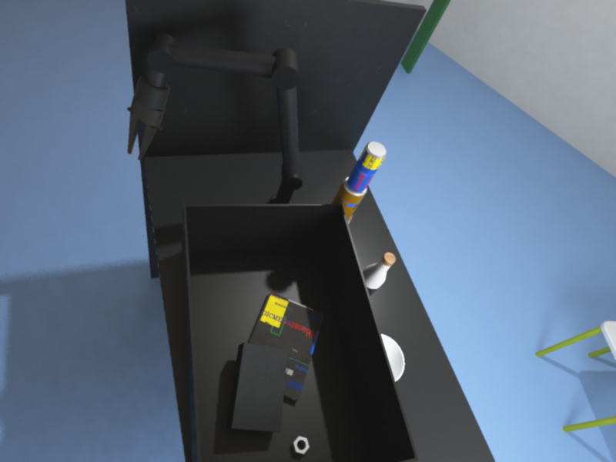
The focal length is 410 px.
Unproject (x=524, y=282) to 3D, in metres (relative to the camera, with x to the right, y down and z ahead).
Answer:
(1.368, 0.323, 2.556)

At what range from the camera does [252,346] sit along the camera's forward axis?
0.932m

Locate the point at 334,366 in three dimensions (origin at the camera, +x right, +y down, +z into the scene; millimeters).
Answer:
(69, 350, 1048)

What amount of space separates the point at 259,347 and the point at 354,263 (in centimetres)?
30.0

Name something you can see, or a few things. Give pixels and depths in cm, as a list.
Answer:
- can (366, 166): 96.0 cm
- nut (303, 441): 92.1 cm
- book (291, 334): 104.4 cm

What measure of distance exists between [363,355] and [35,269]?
62.14 inches

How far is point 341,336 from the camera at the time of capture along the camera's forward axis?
107.9 centimetres

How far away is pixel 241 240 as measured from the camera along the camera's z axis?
1112 mm

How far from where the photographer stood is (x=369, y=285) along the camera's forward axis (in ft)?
3.486

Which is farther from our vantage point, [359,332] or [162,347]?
[162,347]

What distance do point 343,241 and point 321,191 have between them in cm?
35.7

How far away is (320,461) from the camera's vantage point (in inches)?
36.14

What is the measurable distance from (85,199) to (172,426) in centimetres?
118.3

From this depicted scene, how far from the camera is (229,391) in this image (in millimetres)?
946

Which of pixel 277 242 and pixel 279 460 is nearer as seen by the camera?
pixel 279 460

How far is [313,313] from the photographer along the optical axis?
3.584ft

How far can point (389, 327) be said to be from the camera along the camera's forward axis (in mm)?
1156

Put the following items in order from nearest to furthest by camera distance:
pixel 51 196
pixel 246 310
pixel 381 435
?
1. pixel 381 435
2. pixel 246 310
3. pixel 51 196
